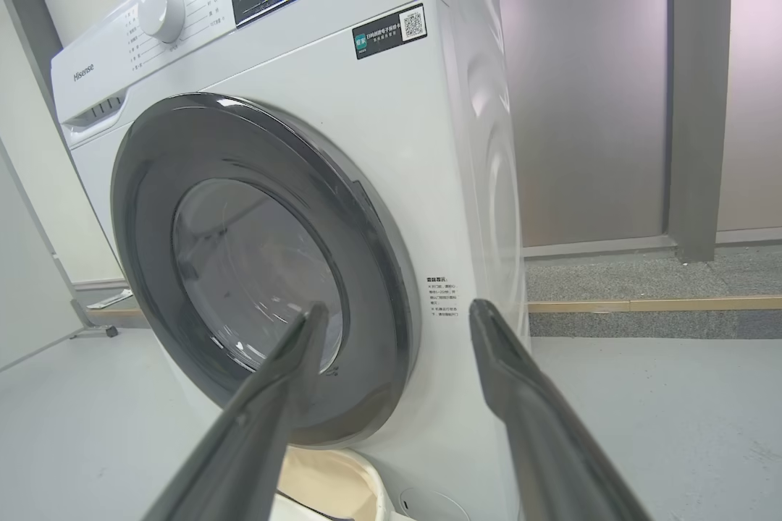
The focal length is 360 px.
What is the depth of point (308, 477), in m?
0.564
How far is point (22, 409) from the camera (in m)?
1.313
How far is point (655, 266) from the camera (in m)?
1.038
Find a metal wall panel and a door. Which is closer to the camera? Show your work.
Metal wall panel: pixel (589, 108), depth ~ 103.1 cm
Door: pixel (372, 305), depth ~ 38.4 cm
Comparison: 38.4 < 103.1
Answer: door
